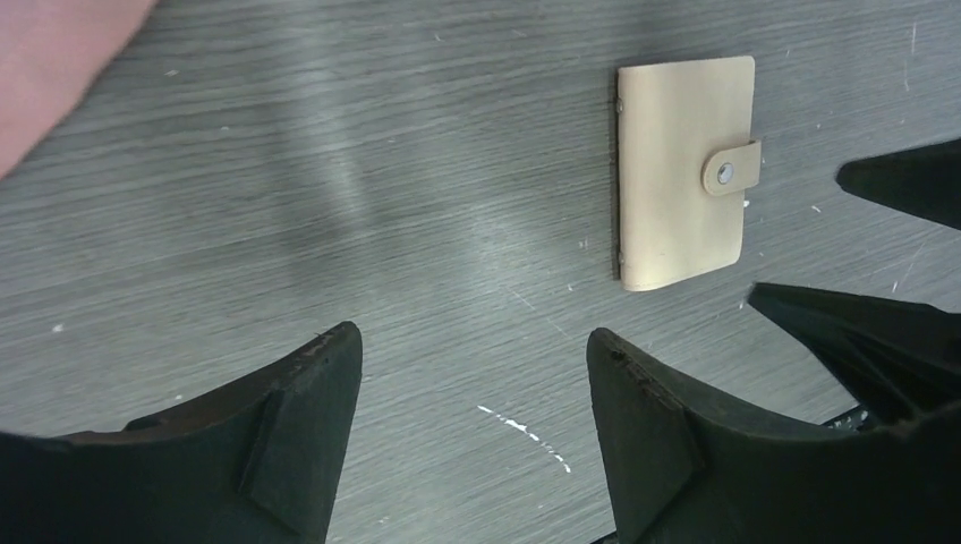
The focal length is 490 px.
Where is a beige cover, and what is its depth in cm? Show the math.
Location: (686, 101)
Opposite edges: (688, 61), (691, 276)
Apparent size = sqrt((691 - 688)**2 + (276 - 61)**2) = 215 px
Real size ~ 10.2 cm
Depth = focal length * real size / apparent size = 490 * 10.2 / 215 = 23.2 cm
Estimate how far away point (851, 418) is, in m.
0.39
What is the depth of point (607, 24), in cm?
21.1
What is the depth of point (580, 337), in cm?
25.4
